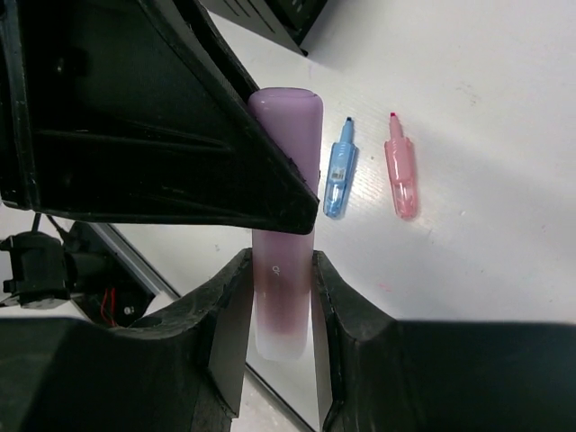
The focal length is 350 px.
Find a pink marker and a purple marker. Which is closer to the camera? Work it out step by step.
Pink marker: at (399, 148), depth ≈ 36.7 cm
Purple marker: at (289, 112), depth ≈ 10.6 cm
Depths: 10.6 < 36.7
Closer to the camera: purple marker
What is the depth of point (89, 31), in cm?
8.6
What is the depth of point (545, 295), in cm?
31.0
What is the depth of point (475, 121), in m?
0.349
